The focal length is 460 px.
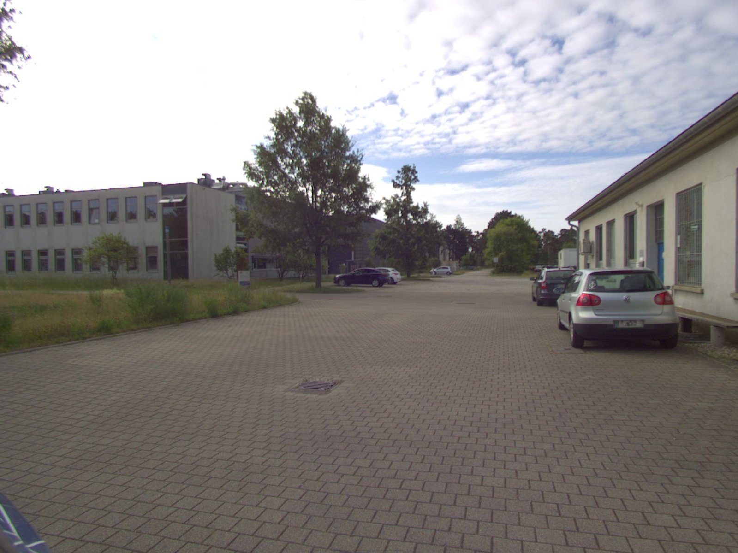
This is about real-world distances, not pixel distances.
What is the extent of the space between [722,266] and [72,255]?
44.0 m

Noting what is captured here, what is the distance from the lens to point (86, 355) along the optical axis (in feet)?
25.5

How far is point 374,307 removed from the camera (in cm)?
1795

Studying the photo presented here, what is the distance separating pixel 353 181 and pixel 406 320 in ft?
52.0

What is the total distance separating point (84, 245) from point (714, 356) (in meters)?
43.2

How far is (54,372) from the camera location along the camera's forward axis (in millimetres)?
6613

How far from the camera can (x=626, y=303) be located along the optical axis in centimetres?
802

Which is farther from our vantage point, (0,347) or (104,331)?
(104,331)

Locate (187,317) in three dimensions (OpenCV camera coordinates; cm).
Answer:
(-507, 110, 1275)

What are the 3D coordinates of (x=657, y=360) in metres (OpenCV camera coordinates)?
(4.52, 1.28, 7.28)

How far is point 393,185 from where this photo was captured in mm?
55563

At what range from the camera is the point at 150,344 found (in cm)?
923

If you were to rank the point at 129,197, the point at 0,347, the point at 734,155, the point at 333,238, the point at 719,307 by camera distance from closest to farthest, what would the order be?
the point at 0,347
the point at 734,155
the point at 719,307
the point at 333,238
the point at 129,197

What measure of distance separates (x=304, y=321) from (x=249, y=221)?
16256 mm

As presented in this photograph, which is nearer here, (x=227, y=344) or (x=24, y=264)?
(x=227, y=344)

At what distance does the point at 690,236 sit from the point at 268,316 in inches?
457

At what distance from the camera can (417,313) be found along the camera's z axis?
1506cm

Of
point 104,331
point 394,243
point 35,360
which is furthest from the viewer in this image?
point 394,243

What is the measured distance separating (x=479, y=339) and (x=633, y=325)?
116 inches

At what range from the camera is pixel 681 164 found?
11.3m

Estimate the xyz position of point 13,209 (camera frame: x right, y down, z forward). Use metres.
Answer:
(-31.74, -5.80, 40.65)

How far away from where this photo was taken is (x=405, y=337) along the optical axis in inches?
401

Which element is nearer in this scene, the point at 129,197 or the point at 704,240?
the point at 704,240
